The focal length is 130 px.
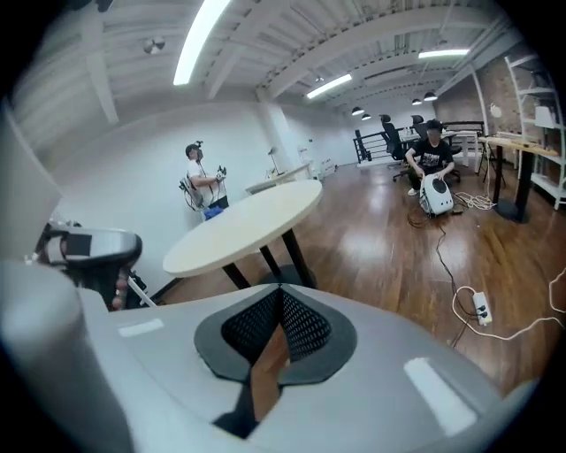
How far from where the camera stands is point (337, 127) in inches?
186.83

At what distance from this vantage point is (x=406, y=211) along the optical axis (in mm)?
1176

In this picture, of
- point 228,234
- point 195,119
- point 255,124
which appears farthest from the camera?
point 255,124

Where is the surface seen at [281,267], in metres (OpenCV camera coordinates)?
(-0.027, 0.403, 1.219)

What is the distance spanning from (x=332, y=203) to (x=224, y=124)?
235.3cm

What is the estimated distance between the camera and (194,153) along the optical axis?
126.7cm

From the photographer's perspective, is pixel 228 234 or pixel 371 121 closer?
pixel 228 234

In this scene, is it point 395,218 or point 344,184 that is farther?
point 344,184

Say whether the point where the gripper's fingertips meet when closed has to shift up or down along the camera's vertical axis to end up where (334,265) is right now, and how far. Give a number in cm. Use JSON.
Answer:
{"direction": "down", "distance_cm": 27.8}

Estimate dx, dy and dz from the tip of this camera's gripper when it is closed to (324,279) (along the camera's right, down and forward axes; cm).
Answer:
(30.2, 35.4, 83.1)

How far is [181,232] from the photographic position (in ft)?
5.49

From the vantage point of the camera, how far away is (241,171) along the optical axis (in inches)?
89.74

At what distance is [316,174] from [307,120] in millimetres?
1919

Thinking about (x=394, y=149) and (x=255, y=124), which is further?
(x=255, y=124)

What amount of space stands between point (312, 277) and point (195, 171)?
1556mm

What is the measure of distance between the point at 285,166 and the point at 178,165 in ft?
6.91

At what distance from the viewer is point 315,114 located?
3848 mm

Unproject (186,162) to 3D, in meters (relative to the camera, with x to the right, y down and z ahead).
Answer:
(-1.471, -0.932, 1.627)

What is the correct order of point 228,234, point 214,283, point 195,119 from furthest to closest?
point 195,119 → point 214,283 → point 228,234

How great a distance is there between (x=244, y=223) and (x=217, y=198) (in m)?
1.17

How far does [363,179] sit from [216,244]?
3.10 metres

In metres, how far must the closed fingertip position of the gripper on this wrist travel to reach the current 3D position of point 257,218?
0.39

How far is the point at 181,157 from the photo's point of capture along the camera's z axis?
157.3 cm

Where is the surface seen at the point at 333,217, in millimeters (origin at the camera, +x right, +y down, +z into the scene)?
(642, -97, 1683)

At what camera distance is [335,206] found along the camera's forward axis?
1.94m

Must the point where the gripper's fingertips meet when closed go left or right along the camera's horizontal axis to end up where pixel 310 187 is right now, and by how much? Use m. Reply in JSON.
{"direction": "right", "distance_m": 0.128}

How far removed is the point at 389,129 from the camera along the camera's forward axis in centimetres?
154.4
